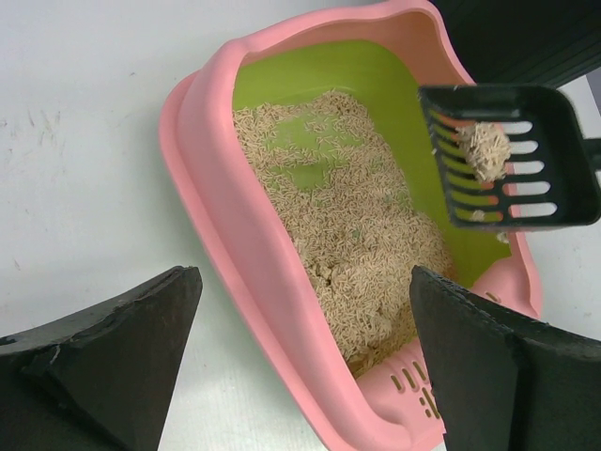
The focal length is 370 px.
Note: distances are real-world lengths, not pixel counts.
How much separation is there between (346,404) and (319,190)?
8.69 inches

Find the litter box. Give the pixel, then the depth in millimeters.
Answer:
(217, 188), 239 millimeters

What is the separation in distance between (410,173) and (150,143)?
0.28 metres

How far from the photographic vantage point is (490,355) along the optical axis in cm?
8.2

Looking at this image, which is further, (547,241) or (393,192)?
(547,241)

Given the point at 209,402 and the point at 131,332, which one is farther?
the point at 209,402

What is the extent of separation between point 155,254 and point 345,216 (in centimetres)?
19.3

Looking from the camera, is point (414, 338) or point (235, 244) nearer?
point (235, 244)

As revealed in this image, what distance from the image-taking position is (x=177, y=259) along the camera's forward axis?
0.33 meters

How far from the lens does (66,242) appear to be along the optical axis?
30.5cm

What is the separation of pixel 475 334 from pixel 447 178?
0.464 ft

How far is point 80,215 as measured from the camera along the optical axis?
12.35 inches

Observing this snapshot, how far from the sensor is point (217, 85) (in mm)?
218

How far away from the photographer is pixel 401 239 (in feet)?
1.36

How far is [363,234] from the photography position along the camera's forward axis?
1.300 feet

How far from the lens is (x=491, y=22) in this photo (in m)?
0.35

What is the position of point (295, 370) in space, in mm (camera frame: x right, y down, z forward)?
(-4, 97, 253)

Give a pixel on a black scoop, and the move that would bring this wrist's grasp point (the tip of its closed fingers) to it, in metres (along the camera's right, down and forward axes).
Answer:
(507, 160), offset (0.133, -0.062, 0.085)

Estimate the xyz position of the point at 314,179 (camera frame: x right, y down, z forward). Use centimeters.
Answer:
(1.4, -5.3, 39.8)
